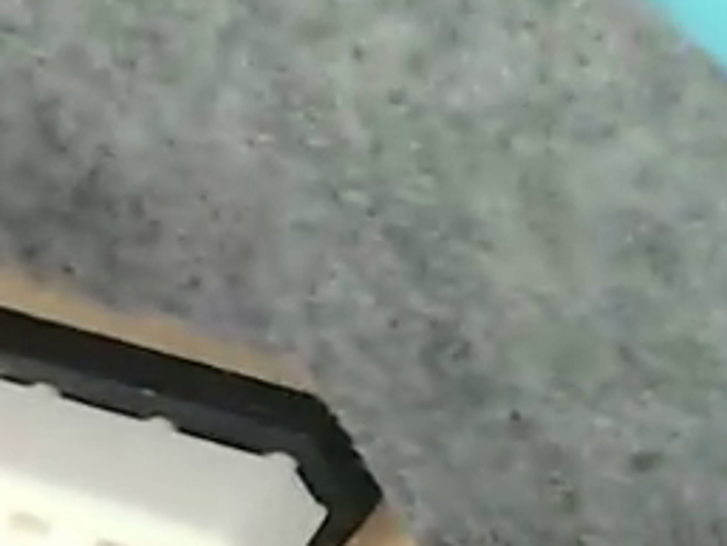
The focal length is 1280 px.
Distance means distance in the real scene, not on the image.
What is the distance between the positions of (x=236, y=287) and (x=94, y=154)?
20mm

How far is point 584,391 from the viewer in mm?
133

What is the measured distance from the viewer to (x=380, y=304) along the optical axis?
0.448 ft

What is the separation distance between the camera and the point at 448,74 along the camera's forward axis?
11.7 cm

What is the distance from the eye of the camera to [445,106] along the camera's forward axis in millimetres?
119

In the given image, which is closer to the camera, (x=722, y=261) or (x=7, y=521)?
(x=722, y=261)

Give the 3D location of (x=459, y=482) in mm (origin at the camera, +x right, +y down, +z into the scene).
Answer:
(11, 24, 148)

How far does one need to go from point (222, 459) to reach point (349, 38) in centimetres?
5.8

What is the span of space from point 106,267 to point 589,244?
5.7cm

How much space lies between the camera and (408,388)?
14.2 centimetres

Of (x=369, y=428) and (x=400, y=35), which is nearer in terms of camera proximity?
(x=400, y=35)

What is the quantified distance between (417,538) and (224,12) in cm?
6.8

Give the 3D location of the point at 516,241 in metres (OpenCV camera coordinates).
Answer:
(0.015, -0.003, 0.125)

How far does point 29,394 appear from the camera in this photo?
0.162m

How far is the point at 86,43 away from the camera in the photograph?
0.131 metres

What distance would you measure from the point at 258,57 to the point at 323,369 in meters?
0.038

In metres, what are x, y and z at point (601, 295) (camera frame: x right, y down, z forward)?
(0.023, 0.002, 0.125)

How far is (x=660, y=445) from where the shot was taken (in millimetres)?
133

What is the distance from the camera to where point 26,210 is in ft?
0.488

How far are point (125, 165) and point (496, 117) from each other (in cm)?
4.2
